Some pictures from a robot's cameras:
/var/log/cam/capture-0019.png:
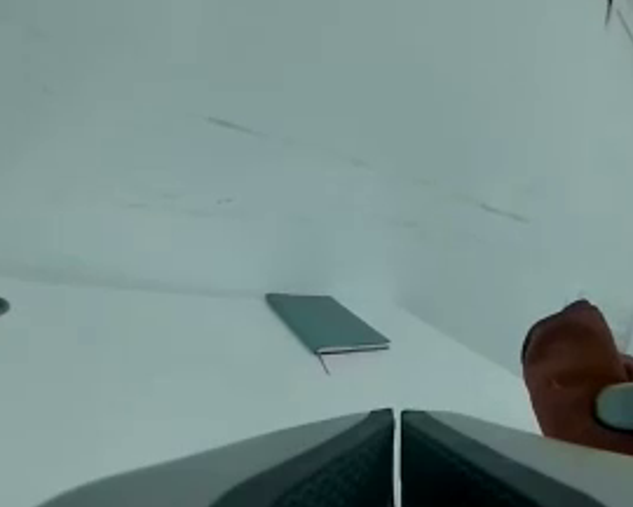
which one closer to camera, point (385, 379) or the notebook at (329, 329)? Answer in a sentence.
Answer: For point (385, 379) versus the notebook at (329, 329), closer to the camera is point (385, 379).
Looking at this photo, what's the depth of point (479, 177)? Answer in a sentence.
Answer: Relative to the camera, point (479, 177) sits at a depth of 95.6 centimetres.
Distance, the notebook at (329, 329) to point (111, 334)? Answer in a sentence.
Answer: The straight-line distance between the notebook at (329, 329) and point (111, 334) is 34.3 centimetres.
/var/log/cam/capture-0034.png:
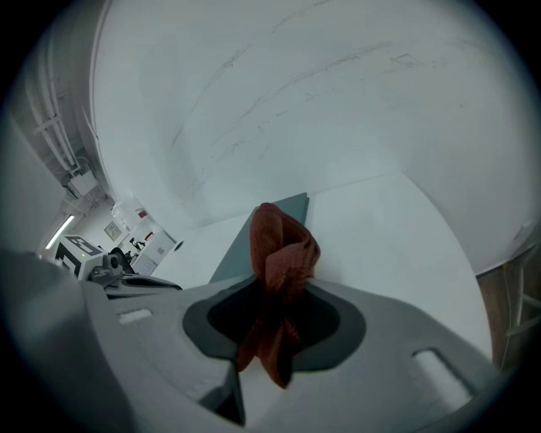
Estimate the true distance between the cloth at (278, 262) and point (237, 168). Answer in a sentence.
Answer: Going straight from the cloth at (278, 262) to point (237, 168) covers 27.9 centimetres.
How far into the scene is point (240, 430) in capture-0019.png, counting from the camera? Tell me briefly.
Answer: The depth of point (240, 430) in capture-0019.png is 35.9 centimetres.
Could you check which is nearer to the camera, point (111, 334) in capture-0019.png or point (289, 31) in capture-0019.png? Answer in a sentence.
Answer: Between point (111, 334) in capture-0019.png and point (289, 31) in capture-0019.png, the one closer to the camera is point (111, 334) in capture-0019.png.
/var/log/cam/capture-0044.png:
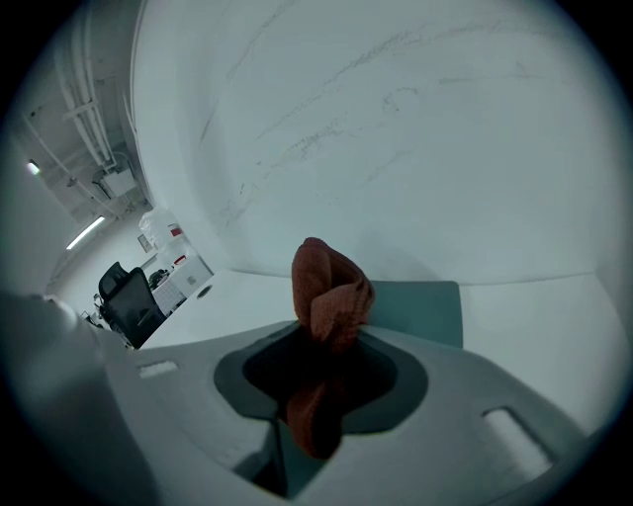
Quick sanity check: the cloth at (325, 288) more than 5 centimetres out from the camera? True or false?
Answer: True.
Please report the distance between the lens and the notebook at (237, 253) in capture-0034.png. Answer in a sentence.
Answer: The depth of the notebook at (237, 253) in capture-0034.png is 22.5 centimetres.
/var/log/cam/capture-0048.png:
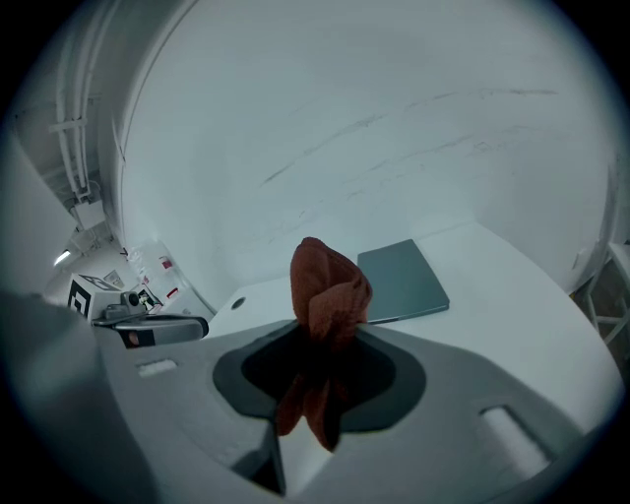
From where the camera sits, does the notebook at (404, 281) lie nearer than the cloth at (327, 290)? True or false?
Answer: False.
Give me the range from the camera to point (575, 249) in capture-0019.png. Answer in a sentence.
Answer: Seen from the camera, point (575, 249) in capture-0019.png lies at a depth of 134.5 centimetres.
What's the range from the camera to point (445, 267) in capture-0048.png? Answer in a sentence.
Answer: The z-distance from the camera to point (445, 267) in capture-0048.png is 24.1 centimetres.
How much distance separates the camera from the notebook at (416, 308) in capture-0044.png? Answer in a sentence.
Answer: The camera is separated from the notebook at (416, 308) in capture-0044.png by 11.1 centimetres.
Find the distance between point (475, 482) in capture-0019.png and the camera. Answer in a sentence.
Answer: The distance from the camera to point (475, 482) in capture-0019.png is 6.2 centimetres.
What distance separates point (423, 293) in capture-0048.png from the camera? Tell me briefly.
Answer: Point (423, 293) in capture-0048.png is at a depth of 21.1 centimetres.
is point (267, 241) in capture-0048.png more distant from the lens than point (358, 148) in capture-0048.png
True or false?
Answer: True.
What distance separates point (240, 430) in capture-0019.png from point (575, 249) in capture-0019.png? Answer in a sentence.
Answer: A straight line from point (240, 430) in capture-0019.png to point (575, 249) in capture-0019.png would be 161.3 centimetres long.
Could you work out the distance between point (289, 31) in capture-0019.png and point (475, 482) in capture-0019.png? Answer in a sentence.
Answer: distance from point (289, 31) in capture-0019.png to point (475, 482) in capture-0019.png is roughly 75.4 centimetres
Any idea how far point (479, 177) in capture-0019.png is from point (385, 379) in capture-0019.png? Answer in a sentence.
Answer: The real-world distance between point (479, 177) in capture-0019.png and point (385, 379) in capture-0019.png is approximately 71.5 centimetres.
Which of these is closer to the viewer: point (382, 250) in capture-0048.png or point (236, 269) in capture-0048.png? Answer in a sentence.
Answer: Between point (382, 250) in capture-0048.png and point (236, 269) in capture-0048.png, the lens is nearest to point (382, 250) in capture-0048.png.
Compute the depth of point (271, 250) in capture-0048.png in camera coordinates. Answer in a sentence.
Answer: The estimated depth of point (271, 250) in capture-0048.png from the camera is 53.2 centimetres.
